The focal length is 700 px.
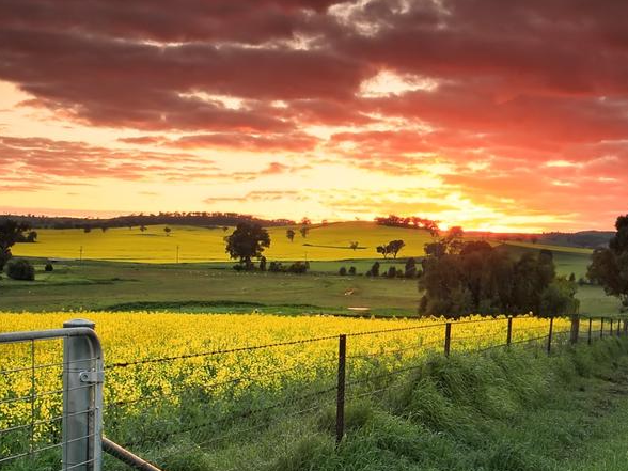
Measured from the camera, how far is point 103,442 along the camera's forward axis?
4852 millimetres

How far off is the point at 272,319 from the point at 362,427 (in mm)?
24880

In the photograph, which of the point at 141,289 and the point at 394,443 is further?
the point at 141,289

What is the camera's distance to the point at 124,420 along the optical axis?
10.7 m

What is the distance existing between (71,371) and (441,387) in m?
7.24

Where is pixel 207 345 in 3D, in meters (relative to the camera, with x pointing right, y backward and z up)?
(-3.26, -22.45, -3.49)

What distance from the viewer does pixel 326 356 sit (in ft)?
54.5

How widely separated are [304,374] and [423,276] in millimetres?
47836

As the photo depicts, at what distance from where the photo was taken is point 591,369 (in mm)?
19491

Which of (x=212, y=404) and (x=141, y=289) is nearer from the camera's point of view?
(x=212, y=404)

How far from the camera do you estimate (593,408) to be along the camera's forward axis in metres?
14.0

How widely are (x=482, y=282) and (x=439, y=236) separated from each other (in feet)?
24.4

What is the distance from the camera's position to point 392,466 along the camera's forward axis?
24.5ft

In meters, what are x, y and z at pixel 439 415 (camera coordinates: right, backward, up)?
(1.77, -9.65, -2.54)

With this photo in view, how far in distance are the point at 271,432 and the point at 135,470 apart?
1.78 meters

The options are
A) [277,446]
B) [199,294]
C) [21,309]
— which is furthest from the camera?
[199,294]

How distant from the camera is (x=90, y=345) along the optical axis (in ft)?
15.4

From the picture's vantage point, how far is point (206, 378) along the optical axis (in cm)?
1428

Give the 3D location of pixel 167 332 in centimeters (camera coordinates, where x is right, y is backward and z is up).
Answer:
(-548, -2735, -374)

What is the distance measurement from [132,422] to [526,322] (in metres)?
22.0

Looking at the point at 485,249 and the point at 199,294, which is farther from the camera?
the point at 199,294

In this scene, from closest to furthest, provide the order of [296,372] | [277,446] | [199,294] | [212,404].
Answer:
[277,446]
[212,404]
[296,372]
[199,294]

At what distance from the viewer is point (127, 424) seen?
34.4 ft
